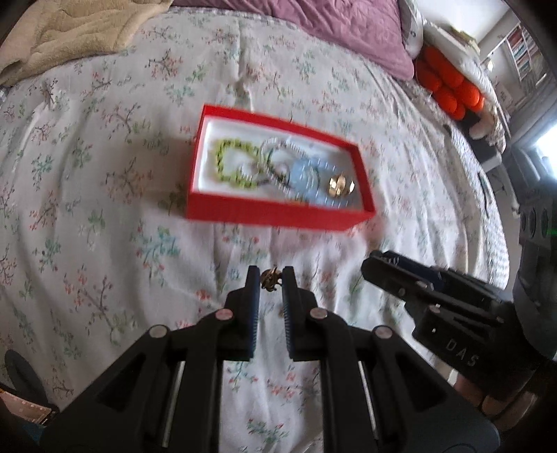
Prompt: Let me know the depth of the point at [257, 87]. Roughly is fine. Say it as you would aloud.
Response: Two hundred sixty-three millimetres.

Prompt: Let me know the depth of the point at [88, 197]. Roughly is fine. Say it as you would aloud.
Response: One hundred fifty-three millimetres.

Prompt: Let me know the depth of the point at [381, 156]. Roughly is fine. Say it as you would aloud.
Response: Three hundred eighteen millimetres.

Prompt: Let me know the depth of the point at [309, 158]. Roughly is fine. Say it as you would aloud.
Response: Two hundred ten millimetres.

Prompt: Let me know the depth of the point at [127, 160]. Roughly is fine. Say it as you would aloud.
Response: One hundred seventy-seven millimetres.

